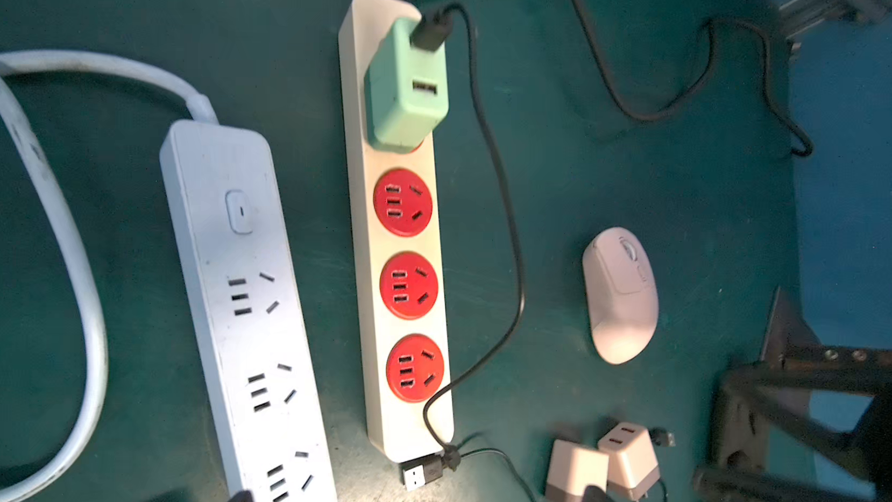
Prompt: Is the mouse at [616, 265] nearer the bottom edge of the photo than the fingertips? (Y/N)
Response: N.

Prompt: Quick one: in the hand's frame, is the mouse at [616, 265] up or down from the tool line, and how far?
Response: The gripper should go 2.4 centimetres down.

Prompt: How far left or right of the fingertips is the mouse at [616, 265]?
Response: Roughly 15.7 centimetres right.

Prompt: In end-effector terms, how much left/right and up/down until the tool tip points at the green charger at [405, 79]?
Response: Move 0.6 centimetres left and 9.4 centimetres up.

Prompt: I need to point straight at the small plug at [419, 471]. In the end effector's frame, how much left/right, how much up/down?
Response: Move 0.1 centimetres right and 11.0 centimetres down.

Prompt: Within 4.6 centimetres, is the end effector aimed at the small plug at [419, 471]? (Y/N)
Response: N

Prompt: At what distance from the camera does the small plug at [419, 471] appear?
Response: Estimated at 22.9 centimetres.

